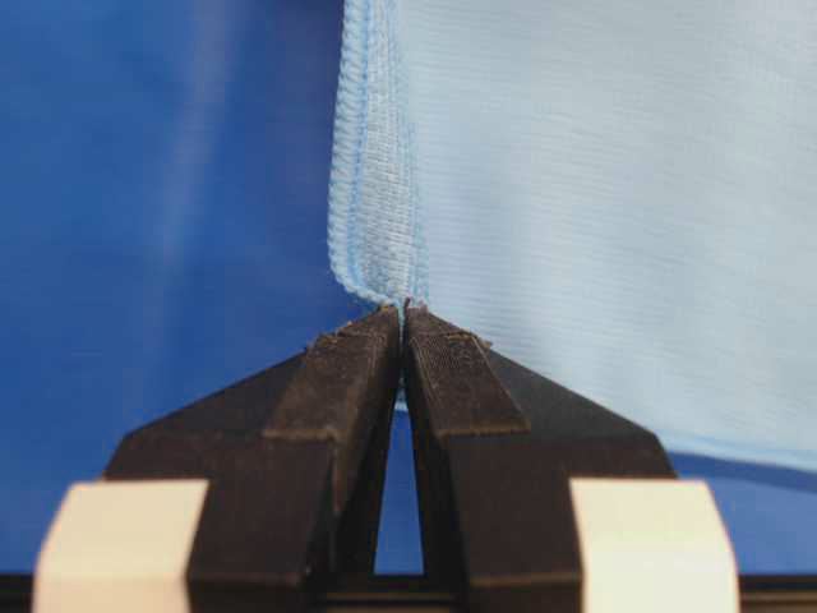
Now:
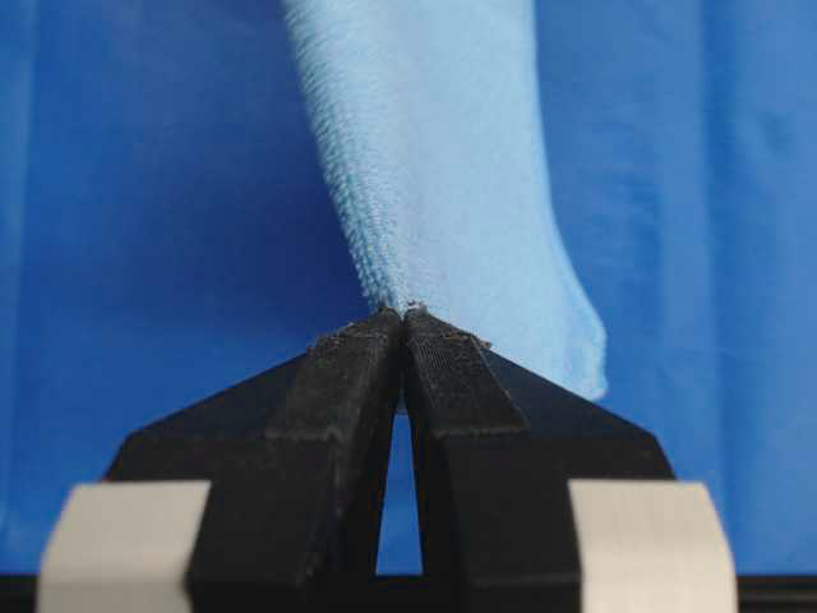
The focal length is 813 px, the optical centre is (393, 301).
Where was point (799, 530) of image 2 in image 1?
out of view
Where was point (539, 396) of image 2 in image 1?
on the gripper
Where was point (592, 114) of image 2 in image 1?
out of view
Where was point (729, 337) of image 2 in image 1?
out of view
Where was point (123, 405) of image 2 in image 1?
hidden
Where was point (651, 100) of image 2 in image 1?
out of view
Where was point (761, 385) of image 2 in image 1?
out of view
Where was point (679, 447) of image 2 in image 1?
out of view
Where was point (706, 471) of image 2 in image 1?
out of view
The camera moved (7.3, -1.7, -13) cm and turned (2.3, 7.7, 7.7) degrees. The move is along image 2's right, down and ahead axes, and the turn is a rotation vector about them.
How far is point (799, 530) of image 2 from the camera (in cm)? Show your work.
Match in image 1: out of view, so can't triangulate
Depth by eye: about 28.8 cm
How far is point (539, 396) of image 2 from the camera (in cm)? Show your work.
Match in image 1: it moves with the camera, so can't triangulate
Depth by eye: about 9.7 cm
